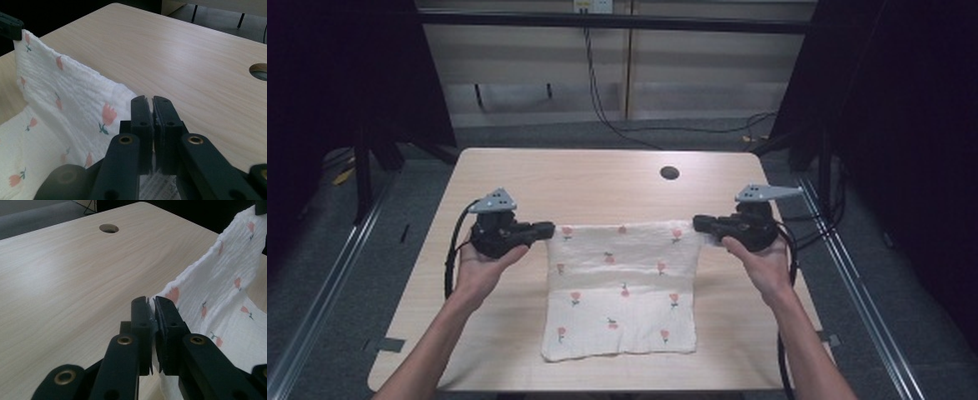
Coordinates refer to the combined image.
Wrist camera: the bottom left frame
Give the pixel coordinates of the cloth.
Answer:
(224, 283)

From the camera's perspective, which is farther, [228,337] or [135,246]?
[135,246]

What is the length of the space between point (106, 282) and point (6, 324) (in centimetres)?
15.9

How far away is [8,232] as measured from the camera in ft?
4.701

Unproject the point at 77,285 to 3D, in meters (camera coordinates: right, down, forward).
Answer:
(-0.094, -0.024, 0.301)

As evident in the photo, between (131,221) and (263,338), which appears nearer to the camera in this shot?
(263,338)

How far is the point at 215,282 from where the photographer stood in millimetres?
221

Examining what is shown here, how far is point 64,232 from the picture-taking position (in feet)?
1.337

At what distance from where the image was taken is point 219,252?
21.4cm

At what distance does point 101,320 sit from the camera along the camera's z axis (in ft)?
0.855

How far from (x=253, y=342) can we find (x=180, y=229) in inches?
14.04

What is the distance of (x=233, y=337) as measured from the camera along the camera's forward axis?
0.272m

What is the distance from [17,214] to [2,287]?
1.788m

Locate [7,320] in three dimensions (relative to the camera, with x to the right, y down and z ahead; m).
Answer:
(-0.169, 0.027, 0.239)

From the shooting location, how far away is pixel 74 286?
299mm

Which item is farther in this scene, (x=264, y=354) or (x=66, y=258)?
(x=66, y=258)

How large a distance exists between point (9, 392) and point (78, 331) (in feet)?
0.315

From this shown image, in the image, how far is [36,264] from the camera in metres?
0.322
